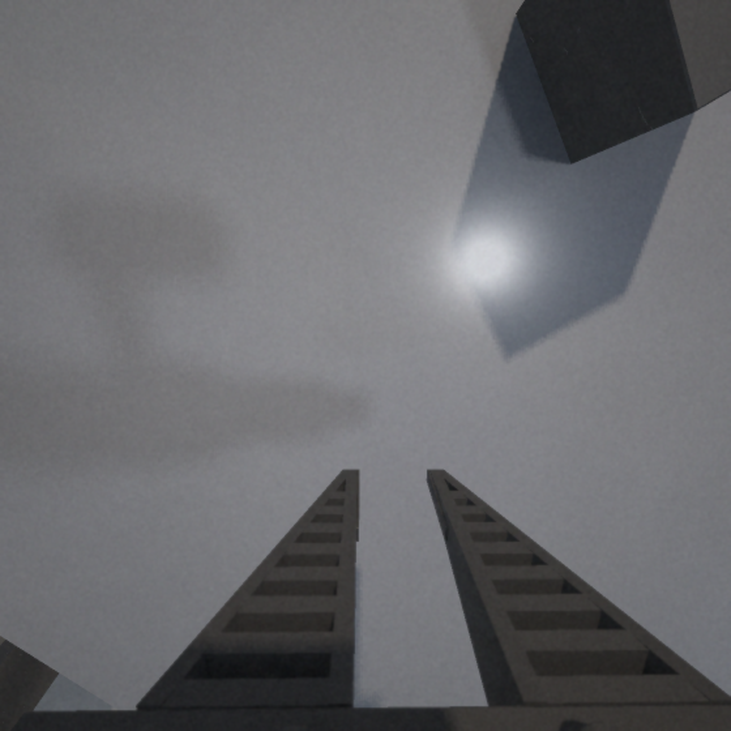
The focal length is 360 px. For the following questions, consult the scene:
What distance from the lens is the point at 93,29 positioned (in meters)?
0.133

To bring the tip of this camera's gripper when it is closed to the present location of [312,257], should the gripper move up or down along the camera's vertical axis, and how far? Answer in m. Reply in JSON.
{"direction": "up", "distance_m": 0.080}

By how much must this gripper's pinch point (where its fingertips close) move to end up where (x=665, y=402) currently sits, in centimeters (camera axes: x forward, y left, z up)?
(7.2, -14.2, 1.5)

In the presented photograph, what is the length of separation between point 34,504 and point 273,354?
150mm

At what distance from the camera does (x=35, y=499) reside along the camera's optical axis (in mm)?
187

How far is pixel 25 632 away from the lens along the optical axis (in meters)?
0.212

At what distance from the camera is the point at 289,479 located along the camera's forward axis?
189mm

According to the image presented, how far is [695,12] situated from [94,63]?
18.9cm

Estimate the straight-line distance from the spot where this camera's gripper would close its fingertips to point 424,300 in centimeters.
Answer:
8.5

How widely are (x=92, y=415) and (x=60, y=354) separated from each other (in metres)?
0.031

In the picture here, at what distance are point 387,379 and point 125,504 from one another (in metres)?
0.151

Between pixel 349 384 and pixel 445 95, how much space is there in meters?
0.125

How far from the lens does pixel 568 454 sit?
19.1 cm

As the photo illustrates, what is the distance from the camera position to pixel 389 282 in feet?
0.532

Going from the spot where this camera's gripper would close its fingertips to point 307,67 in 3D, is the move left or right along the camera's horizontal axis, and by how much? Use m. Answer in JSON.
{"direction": "left", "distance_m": 0.030}

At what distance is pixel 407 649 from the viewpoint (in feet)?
0.742

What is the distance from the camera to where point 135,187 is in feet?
0.486

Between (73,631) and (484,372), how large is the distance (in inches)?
10.87

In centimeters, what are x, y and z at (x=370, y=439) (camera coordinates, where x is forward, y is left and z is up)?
(18.4, -0.2, -3.7)

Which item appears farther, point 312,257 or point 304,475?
point 304,475

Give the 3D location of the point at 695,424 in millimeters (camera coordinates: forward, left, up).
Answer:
(188, -170, -31)

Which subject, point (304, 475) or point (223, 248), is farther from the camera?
point (304, 475)

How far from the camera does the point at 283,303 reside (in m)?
0.163

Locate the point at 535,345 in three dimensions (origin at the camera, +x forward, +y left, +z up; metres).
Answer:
(0.173, -0.081, 0.010)
